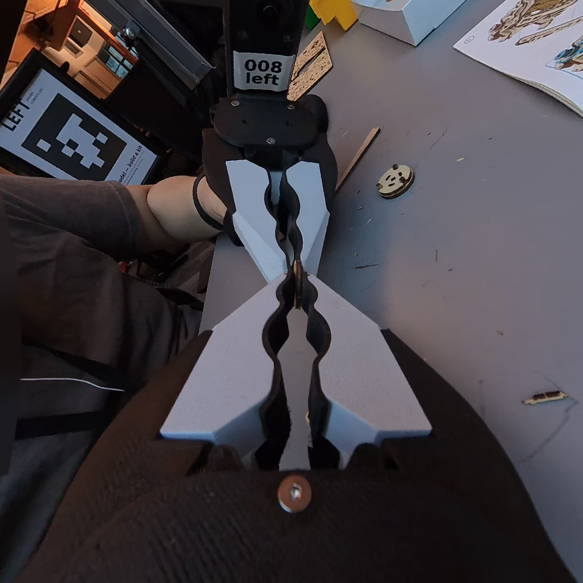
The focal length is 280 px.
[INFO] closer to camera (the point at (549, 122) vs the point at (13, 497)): The point at (549, 122).
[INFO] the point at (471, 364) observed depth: 4.8 in.
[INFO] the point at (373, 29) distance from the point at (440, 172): 11.9 in.
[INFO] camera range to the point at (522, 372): 4.3 in.
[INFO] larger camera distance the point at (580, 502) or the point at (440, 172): The point at (440, 172).
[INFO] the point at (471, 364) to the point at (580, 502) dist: 2.1 in.
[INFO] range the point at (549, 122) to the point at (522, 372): 5.4 in.
